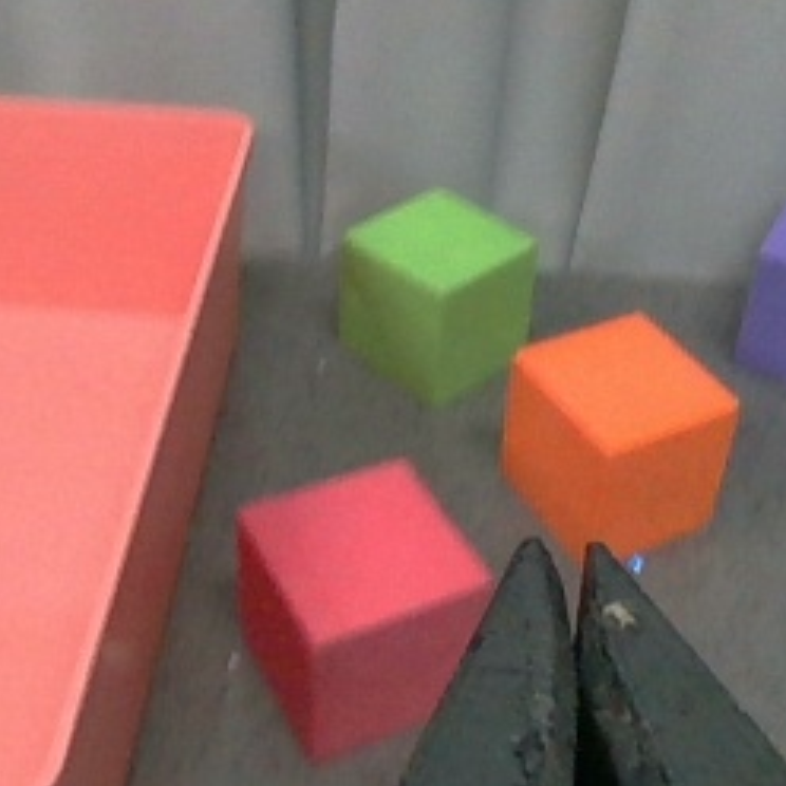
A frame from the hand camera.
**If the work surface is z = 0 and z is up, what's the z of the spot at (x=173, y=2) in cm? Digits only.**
13.3

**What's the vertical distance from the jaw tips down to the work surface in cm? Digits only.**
26.6

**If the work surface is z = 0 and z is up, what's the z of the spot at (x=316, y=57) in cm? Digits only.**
10.3

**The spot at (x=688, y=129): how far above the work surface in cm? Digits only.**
9.2

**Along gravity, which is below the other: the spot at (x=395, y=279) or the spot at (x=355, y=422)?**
spot at (x=355, y=422)

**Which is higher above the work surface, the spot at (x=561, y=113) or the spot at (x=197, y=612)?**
spot at (x=561, y=113)

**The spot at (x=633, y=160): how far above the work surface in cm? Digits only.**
7.3

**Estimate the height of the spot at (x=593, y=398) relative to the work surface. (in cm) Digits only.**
6.1

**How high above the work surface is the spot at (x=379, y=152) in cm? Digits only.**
6.7

